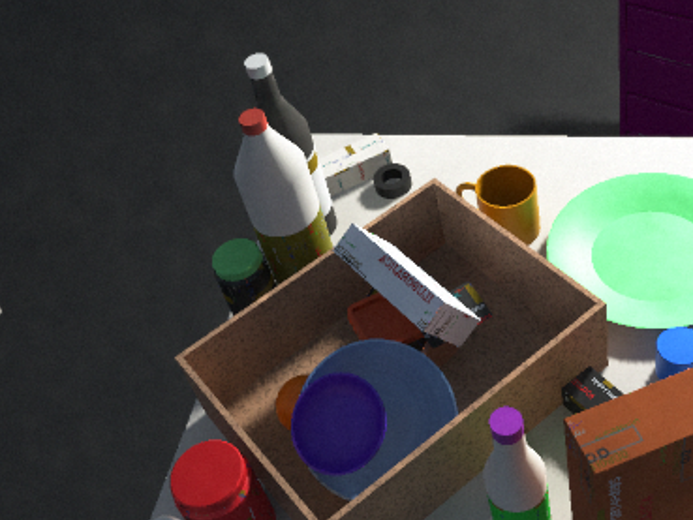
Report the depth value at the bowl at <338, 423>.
112 centimetres from the camera.
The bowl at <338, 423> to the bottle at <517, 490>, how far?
Roughly 25 centimetres.
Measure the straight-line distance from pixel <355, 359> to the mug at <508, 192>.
Straight line: 36 centimetres.
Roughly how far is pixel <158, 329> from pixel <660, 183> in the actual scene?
roughly 156 centimetres
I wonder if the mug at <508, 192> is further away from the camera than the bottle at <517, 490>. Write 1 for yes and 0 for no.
1
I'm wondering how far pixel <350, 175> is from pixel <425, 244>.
My estimate is 19 centimetres.
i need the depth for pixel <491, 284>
Approximately 130 centimetres.
